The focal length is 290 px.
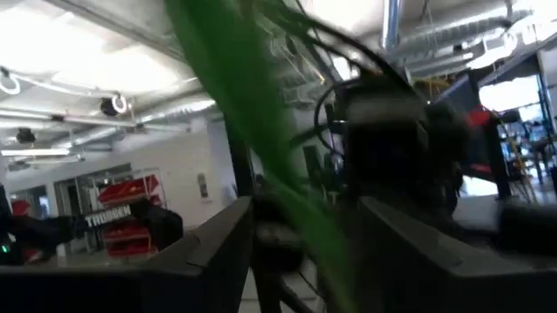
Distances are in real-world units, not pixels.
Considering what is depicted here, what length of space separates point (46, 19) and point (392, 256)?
11.720ft

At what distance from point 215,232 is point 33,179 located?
6775 millimetres

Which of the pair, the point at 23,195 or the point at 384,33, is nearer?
the point at 384,33

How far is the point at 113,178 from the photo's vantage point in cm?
533.6

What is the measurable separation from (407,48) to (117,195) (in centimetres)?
531.1

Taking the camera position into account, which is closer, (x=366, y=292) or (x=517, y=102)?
(x=366, y=292)

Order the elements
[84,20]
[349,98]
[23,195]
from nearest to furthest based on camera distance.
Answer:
1. [349,98]
2. [84,20]
3. [23,195]

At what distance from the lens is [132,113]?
5175 millimetres

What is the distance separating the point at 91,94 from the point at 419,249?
5.23 meters

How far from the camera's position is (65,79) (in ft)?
12.47

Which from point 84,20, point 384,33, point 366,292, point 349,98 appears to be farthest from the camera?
point 384,33

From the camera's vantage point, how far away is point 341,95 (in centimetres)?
23.4

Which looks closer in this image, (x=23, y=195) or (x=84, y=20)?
(x=84, y=20)

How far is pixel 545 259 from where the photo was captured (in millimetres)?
136

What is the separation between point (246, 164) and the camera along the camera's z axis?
622mm

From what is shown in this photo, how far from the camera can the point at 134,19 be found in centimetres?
273.9

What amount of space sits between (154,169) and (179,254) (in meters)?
5.82

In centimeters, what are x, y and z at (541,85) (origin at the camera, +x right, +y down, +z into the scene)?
(399.7, -108.2, 434.3)

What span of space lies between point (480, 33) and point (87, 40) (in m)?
5.18

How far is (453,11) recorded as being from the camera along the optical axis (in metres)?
4.20

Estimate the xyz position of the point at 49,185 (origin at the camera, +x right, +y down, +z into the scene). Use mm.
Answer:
(-4164, 521, 5211)

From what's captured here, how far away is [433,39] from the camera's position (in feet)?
14.41

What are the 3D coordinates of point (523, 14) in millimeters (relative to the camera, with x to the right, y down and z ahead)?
(3455, -1998, 4037)
